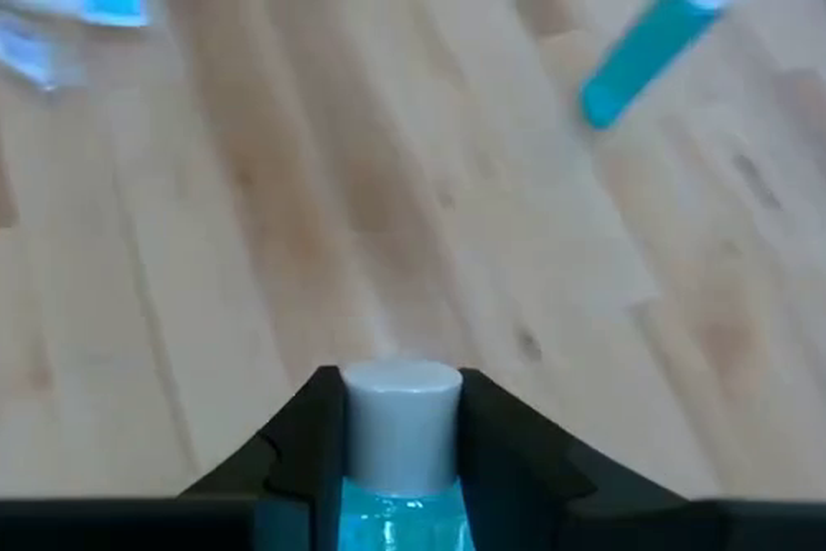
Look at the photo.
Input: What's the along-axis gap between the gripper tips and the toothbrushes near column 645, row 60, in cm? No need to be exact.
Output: 16cm
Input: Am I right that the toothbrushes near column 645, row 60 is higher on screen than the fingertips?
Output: yes
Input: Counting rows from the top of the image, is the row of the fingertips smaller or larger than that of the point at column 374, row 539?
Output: smaller
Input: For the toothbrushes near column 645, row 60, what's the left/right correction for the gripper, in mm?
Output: 120mm to the right
